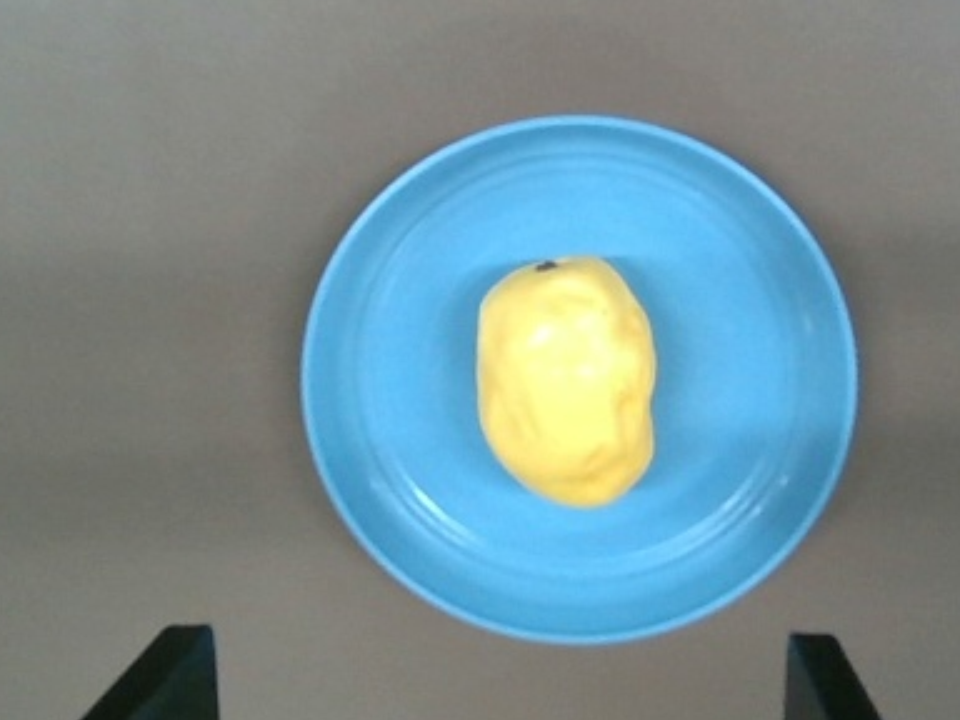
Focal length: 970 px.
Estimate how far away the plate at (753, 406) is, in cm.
35.5
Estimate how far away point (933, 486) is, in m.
0.378
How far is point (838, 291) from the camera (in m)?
0.348
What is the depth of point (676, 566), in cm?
37.4
